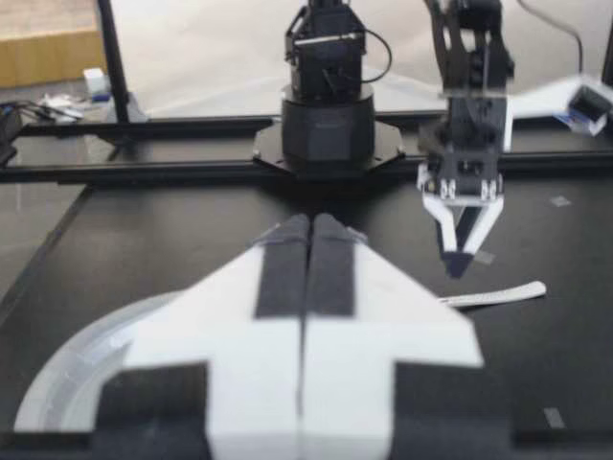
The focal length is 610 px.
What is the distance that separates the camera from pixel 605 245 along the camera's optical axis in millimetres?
615

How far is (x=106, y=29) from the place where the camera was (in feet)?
2.978

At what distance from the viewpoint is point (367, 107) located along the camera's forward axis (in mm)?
755

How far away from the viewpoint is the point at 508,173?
2.517 ft

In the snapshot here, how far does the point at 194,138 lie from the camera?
0.919 m

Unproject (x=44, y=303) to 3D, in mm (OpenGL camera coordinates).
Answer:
(-241, -61, -568)

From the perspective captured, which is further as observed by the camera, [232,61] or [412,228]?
[232,61]

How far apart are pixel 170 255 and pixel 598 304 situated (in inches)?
16.09

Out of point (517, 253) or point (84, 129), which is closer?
point (517, 253)

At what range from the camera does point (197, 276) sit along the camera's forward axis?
23.41 inches

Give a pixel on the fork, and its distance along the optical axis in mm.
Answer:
(493, 296), 549 mm

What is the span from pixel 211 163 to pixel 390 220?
258 millimetres

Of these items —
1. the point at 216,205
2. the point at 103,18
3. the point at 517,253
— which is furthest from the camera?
the point at 103,18

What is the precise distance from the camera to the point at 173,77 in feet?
3.339

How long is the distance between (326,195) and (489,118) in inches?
13.27

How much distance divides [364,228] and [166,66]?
0.529 metres

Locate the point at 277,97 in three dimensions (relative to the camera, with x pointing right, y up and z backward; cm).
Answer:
(-4.5, 24.4, -105.6)

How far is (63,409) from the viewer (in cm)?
44.6
